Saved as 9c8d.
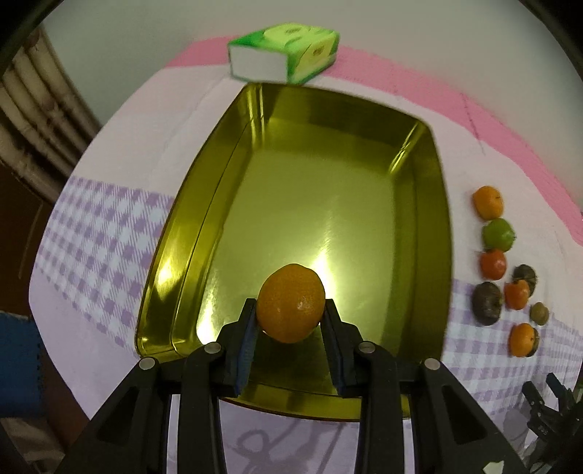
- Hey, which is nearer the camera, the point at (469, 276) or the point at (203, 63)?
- the point at (469, 276)
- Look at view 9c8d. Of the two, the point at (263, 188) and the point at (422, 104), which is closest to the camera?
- the point at (263, 188)
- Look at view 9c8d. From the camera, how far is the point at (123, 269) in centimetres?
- 15.7 centimeters
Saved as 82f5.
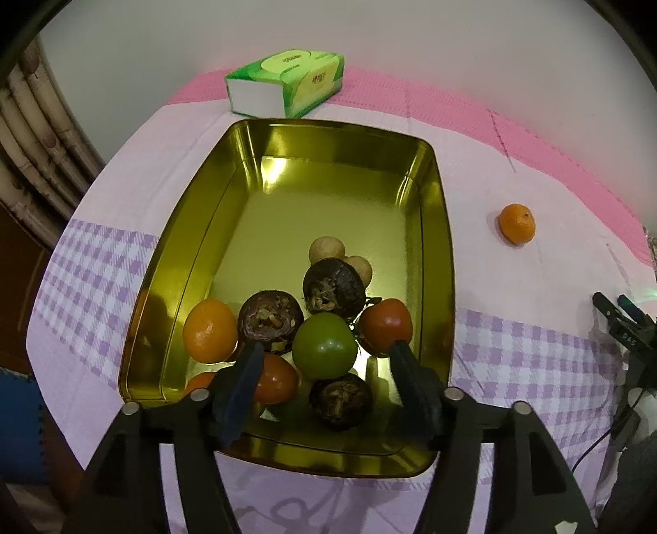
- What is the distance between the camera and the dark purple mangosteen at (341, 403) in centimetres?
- 12.6 centimeters
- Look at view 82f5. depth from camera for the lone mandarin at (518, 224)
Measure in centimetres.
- 18.1 centimeters
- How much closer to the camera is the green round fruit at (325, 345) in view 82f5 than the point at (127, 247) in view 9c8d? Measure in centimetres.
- 3.7 centimeters
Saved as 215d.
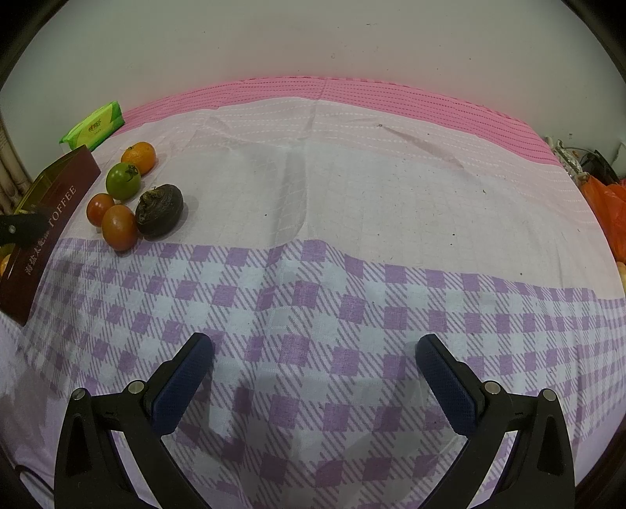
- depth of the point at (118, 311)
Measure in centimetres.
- 12.0 centimeters
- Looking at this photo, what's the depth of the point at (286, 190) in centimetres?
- 17.0 centimeters
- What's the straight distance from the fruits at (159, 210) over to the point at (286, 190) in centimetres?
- 9.3 centimeters
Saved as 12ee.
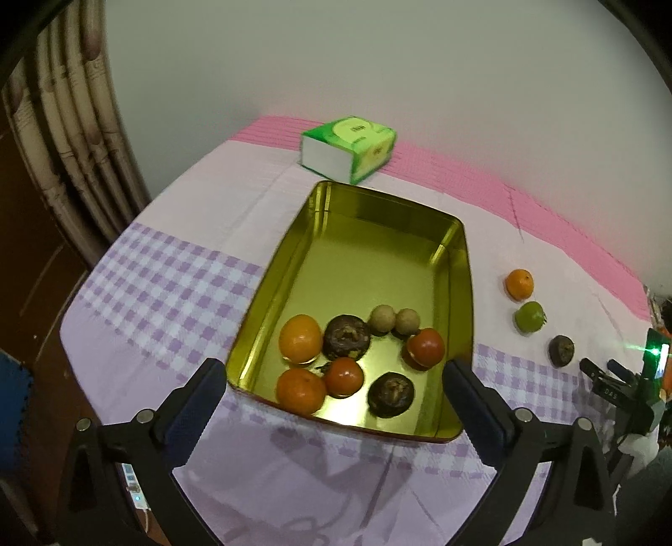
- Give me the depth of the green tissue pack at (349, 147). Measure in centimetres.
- 31.0 centimeters
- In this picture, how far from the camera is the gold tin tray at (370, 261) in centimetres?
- 28.2 centimeters
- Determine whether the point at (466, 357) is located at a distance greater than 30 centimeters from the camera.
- no
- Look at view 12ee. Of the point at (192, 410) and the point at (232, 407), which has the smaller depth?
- the point at (192, 410)
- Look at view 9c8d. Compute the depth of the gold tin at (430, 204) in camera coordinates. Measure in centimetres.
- 15.3 centimeters
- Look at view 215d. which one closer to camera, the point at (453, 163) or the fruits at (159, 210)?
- the fruits at (159, 210)
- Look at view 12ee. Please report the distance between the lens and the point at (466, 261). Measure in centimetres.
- 23.5 centimeters
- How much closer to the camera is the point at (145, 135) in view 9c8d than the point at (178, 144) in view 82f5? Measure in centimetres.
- 3.9 centimeters
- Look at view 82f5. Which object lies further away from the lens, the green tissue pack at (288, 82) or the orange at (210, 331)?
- the green tissue pack
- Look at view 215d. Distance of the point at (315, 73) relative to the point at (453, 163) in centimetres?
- 31.9 centimeters
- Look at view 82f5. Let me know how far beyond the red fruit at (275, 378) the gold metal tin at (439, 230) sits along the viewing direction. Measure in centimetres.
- 2.6 centimeters
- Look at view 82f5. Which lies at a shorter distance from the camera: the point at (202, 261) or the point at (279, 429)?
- the point at (279, 429)
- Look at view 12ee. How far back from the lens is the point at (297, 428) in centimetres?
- 18.5 centimeters
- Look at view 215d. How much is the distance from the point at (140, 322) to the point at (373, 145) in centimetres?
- 23.6 centimeters
